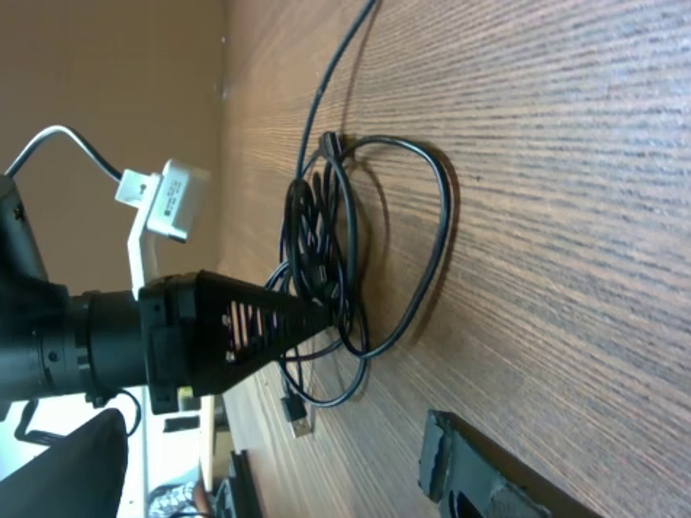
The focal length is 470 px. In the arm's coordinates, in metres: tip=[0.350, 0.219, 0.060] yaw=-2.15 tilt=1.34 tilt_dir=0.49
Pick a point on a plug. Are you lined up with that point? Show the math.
Plug: pixel (293, 405)
Going straight down, the gripper lands at: (572, 409)
Offset right in the picture: about -0.224 m
Offset up in the picture: about -0.052 m
Picture right, in the arm's axes = (cos(yaw), sin(yaw)) = (cos(-2.15), sin(-2.15)) = (-0.547, -0.837)
Picture up, in the arm's axes = (-sin(yaw), cos(yaw)) = (0.837, -0.547)
Move = offset right * picture right + offset up * picture up = -0.224 * (-0.547, -0.837) + (-0.052) * (0.837, -0.547) = (0.079, 0.216) m
New position = tip + move = (0.350, 0.219) + (0.079, 0.216) = (0.429, 0.435) m
Length of the move = sqrt(0.079^2 + 0.216^2) = 0.230 m
Lined up (within 0.02 m)? 0.230 >= 0.02, so no
